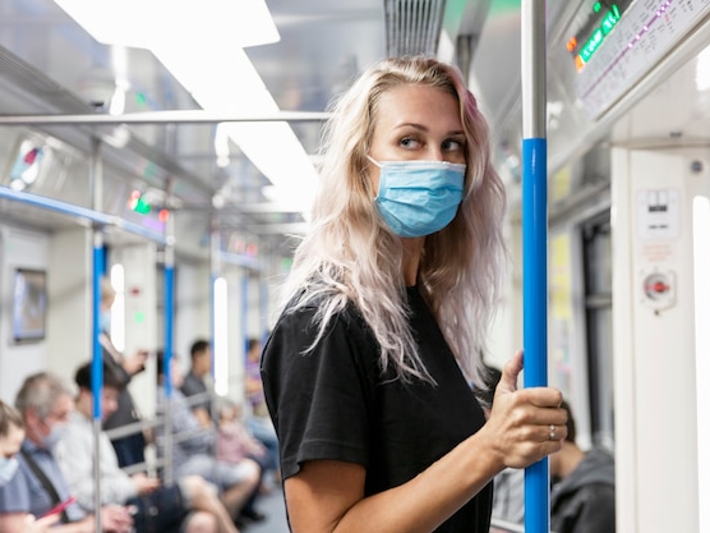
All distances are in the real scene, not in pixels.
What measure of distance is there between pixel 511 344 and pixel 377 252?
486 centimetres

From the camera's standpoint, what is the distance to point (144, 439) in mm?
6318

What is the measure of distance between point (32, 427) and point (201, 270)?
5.07m

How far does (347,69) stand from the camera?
3.41 metres

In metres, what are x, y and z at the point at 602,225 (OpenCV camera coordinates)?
(1.52, -0.25, 5.11)

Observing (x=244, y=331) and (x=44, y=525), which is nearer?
(x=44, y=525)

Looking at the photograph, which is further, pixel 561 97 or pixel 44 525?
pixel 44 525

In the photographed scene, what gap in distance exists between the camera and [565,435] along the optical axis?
1.08 meters

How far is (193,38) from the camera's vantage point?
2.62 meters

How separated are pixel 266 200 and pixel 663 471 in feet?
17.0

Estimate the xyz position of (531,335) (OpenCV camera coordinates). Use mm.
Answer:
(240, 94, 1130)

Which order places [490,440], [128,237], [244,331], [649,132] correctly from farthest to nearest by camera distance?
[244,331] > [128,237] > [649,132] > [490,440]

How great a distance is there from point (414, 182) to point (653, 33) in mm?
1004

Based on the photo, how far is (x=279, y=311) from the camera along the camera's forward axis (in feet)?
4.29

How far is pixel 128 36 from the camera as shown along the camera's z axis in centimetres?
278

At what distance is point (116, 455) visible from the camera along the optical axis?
5.85 metres

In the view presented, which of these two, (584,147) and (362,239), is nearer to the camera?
(362,239)

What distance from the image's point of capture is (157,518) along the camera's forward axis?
5.77 m

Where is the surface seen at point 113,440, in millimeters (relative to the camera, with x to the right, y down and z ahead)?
(-1679, 1205, 5835)

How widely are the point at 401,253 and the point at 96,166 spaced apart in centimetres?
334

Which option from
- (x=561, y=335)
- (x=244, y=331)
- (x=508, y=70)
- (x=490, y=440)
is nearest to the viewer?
(x=490, y=440)

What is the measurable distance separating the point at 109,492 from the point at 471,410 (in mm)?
4377

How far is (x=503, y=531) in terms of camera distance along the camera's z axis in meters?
3.01
